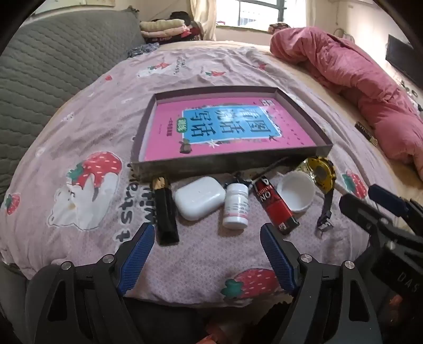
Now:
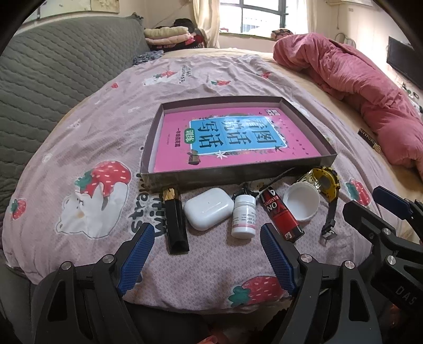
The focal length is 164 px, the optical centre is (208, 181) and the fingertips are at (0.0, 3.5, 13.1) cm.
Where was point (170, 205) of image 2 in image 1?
[160, 194]
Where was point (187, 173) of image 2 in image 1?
[177, 162]
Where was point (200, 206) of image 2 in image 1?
[191, 195]
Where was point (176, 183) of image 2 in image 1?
[166, 172]
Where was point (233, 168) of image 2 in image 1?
[225, 156]
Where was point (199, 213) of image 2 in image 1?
[190, 203]
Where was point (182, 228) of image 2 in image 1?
[172, 218]
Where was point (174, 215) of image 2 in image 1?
[164, 204]
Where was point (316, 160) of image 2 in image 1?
[311, 150]
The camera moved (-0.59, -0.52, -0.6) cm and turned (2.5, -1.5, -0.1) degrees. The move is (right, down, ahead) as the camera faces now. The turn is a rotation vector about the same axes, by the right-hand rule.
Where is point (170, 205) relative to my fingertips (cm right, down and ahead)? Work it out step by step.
Same point in image 1: (160, 194)
Lens distortion: small
Corrected for the turn = (160, 194) rotated by (-2.5, 1.5, 0.1) degrees = (164, 201)
Shift in x = 164 - 170 = -6 px, too small to triangulate
Depth ≈ 18.7 cm
Right of the camera ≈ -4.5 cm
Down from the camera ≈ 2.8 cm
From the fingertips = (right, down, depth) - fingertips = (-4.5, 2.8, 18.7) - (0.0, 3.5, 13.1) = (-4.5, -0.7, 5.6) cm
Between the fingers? no
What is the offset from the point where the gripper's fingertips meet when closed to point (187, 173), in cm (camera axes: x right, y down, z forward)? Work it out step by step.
Same point in image 1: (177, 162)
Lens distortion: small
Corrected for the turn = (177, 162) rotated by (-2.5, 1.5, 0.1) degrees = (182, 169)
Shift in x = 182 - 187 = -5 px, too small to triangulate
Depth ≈ 19.8 cm
Right of the camera ≈ -2.7 cm
Down from the camera ≈ -0.9 cm
From the fingertips = (right, down, depth) - fingertips = (-2.7, -0.9, 19.8) - (0.0, 3.5, 13.1) = (-2.7, -4.4, 6.7) cm
Between the fingers? no
